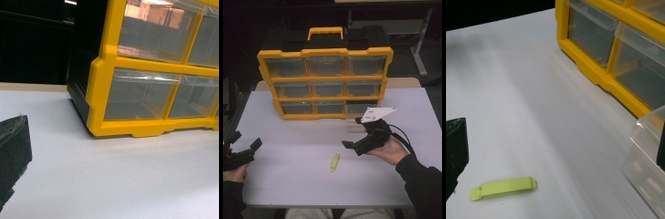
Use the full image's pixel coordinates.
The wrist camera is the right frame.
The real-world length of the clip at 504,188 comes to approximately 7 cm.
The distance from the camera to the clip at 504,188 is 21 cm.
